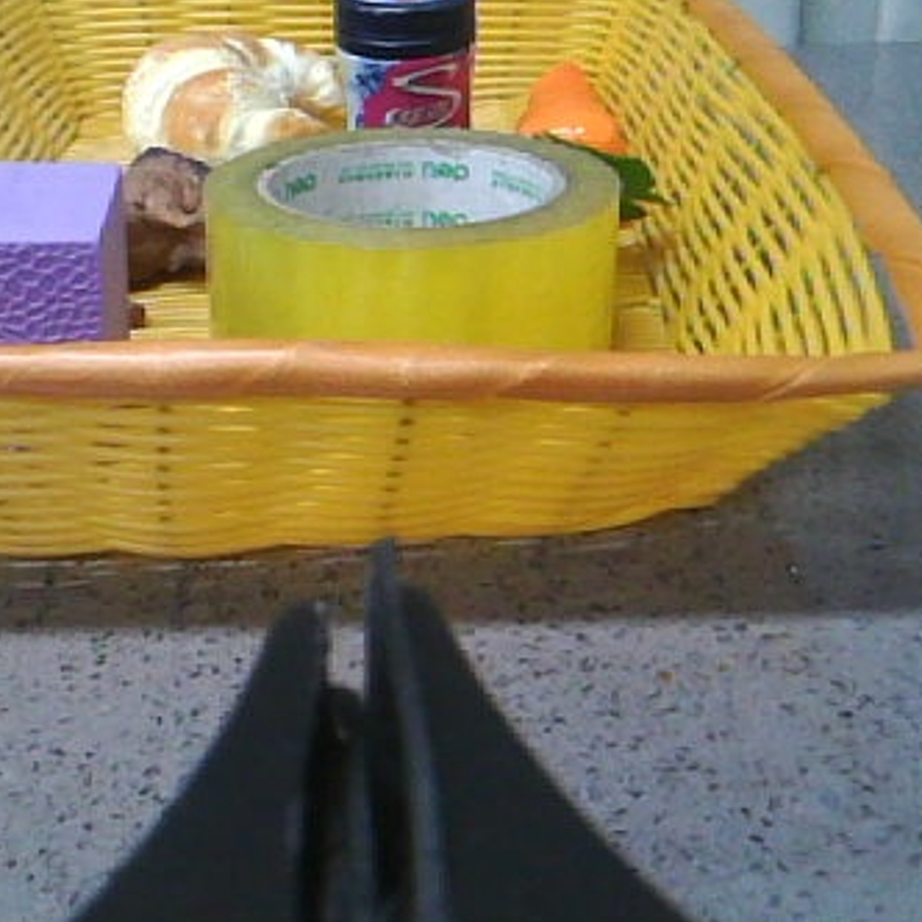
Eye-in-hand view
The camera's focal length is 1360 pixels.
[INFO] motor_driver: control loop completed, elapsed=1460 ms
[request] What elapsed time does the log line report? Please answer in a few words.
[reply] 1460 ms
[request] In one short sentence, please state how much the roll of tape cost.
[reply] The price of the roll of tape cannot be determined from the photo.
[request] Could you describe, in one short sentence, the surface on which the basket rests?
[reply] The basket rests on a pale grey surface with dark speckles.
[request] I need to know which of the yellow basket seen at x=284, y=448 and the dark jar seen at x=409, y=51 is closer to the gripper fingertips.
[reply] The yellow basket
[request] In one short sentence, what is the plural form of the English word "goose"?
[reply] The plural form of "goose" is "geese".
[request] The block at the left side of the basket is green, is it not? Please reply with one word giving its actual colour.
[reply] Purple
